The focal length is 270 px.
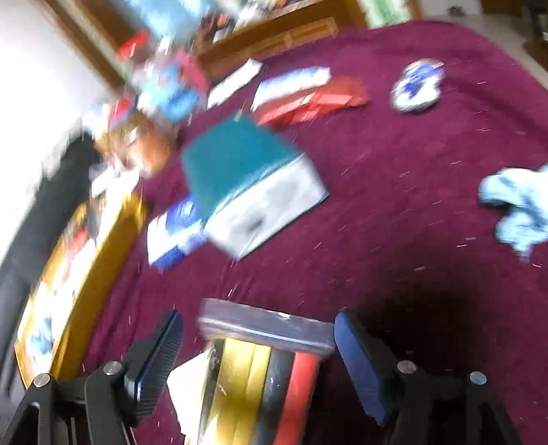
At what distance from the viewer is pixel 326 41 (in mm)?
503

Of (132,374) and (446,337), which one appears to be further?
(446,337)

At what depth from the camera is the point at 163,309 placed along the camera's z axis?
218 mm

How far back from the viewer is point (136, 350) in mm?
74

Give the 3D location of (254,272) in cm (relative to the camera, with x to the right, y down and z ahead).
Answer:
(-1.5, 3.8, 19.9)

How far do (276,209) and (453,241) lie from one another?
12.9 cm

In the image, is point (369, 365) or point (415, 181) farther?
point (415, 181)

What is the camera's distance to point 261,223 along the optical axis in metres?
0.203

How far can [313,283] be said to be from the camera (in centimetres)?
17.2

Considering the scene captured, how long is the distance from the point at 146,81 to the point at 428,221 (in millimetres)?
561

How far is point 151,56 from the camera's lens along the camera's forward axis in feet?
1.426

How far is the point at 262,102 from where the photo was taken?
0.372m

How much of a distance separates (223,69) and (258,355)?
1.331 m

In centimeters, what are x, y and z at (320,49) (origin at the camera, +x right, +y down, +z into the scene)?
(10.4, -37.7, 48.3)

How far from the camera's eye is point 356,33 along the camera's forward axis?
1.535ft

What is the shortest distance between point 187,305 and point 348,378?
0.475ft

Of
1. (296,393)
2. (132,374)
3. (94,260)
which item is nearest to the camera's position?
(132,374)

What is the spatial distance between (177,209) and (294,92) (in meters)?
0.225

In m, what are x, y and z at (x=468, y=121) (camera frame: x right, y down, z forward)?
(0.190, -0.102, 0.194)

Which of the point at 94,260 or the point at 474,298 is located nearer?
the point at 474,298

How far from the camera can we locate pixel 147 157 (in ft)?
1.337

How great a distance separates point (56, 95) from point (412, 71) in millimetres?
1963

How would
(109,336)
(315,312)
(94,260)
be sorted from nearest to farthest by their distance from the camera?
(315,312) → (109,336) → (94,260)
